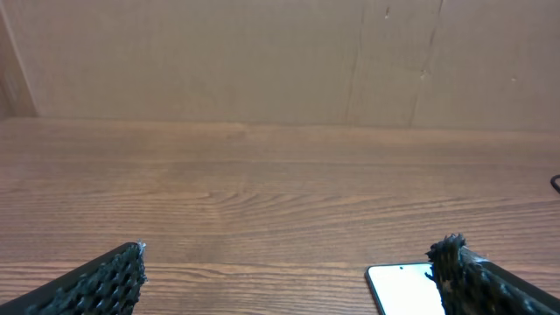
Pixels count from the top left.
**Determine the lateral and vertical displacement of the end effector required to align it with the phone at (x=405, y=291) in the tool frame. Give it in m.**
Right by 0.121 metres, then down by 0.164 metres.

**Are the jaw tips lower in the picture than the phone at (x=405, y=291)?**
No.

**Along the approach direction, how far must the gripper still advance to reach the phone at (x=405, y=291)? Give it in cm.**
11.7 centimetres.

